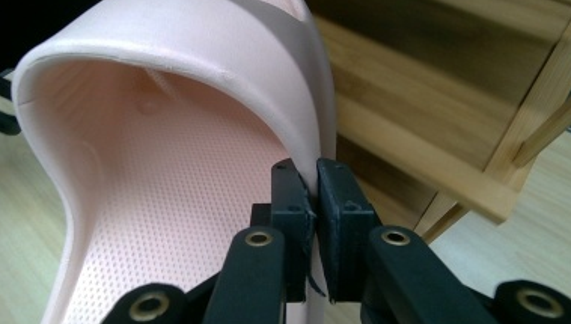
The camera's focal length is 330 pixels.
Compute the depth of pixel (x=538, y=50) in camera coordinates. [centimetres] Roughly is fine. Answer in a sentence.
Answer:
The range from the camera to pixel (x=538, y=50) is 24 centimetres.
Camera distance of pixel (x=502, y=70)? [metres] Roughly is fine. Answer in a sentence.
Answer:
The estimated depth of pixel (x=502, y=70) from the camera is 0.23 metres.
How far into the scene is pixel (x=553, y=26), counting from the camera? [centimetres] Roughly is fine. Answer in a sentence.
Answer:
The camera is separated from pixel (x=553, y=26) by 25 centimetres.
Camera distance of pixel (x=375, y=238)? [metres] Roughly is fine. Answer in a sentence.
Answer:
Relative to the camera, pixel (x=375, y=238) sits at a depth of 0.07 metres.
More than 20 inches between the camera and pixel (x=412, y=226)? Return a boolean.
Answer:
False
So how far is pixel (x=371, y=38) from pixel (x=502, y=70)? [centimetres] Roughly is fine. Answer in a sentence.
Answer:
The distance from pixel (x=371, y=38) to pixel (x=502, y=70) is 9 centimetres.
